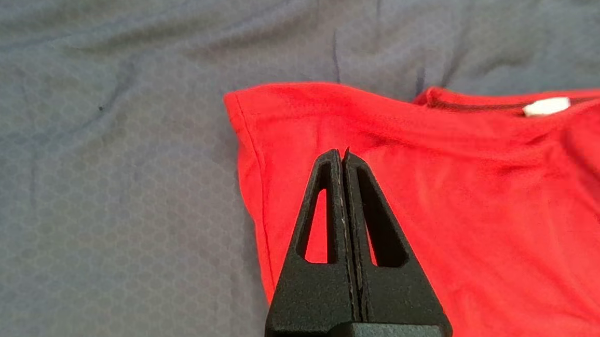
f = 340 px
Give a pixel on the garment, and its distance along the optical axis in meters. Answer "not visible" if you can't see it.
x=472, y=215, 0.22 m
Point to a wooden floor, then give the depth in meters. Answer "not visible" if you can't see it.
not visible
